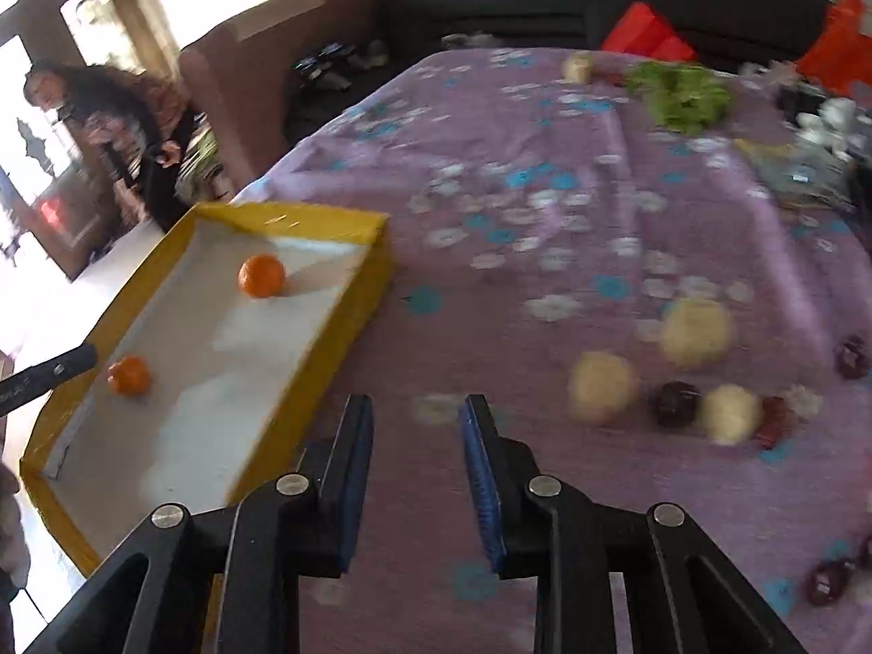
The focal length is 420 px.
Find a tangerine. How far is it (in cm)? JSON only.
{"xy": [263, 275], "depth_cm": 30.2}
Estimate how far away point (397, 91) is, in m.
0.557
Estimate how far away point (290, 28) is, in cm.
121.5
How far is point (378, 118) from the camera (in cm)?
50.0
